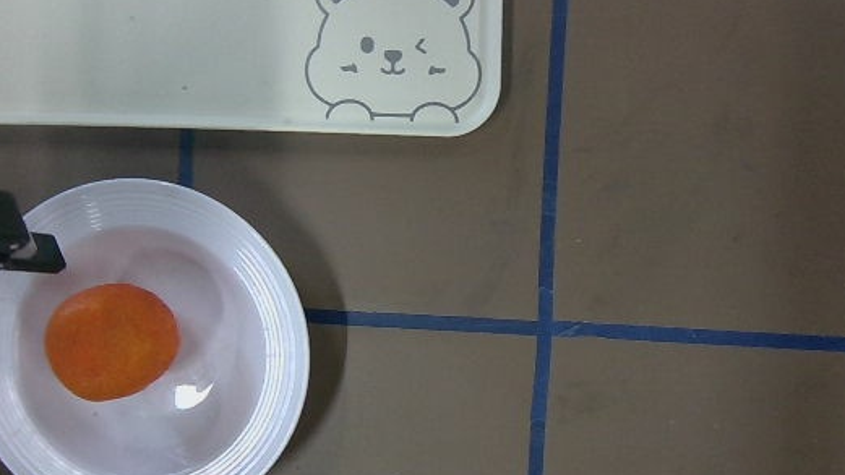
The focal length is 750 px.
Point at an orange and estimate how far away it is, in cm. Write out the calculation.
Location: (114, 336)
Endpoints: (86, 288), (137, 391)
Apparent size = √((137 − 86)² + (391 − 288)²) = 115 px
True size ≈ 7.0 cm
Depth = focal length × true size / apparent size = 750 × 7.0 / 115 = 45.7 cm
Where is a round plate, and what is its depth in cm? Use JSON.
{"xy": [153, 457], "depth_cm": 49.9}
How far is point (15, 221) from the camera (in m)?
0.341
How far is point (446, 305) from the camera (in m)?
0.507
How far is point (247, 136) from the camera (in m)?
0.504
